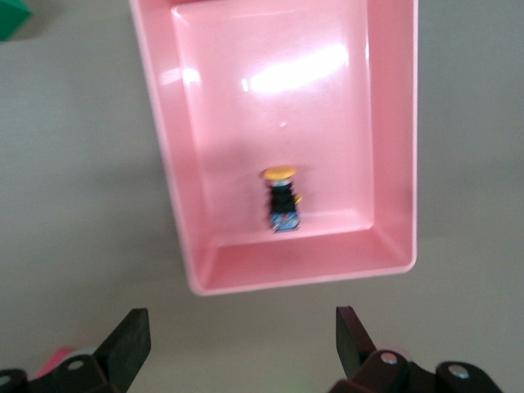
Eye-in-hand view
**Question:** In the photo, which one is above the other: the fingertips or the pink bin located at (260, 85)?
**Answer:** the pink bin located at (260, 85)

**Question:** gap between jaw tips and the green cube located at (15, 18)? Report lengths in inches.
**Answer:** 16 in

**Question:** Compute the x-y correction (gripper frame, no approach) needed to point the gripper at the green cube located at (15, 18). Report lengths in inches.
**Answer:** left 10 in, up 9 in

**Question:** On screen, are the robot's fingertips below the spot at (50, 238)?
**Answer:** yes

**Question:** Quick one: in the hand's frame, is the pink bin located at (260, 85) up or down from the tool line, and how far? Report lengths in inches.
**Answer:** up 7 in

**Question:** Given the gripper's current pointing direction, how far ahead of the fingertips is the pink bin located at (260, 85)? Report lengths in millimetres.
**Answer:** 236 mm

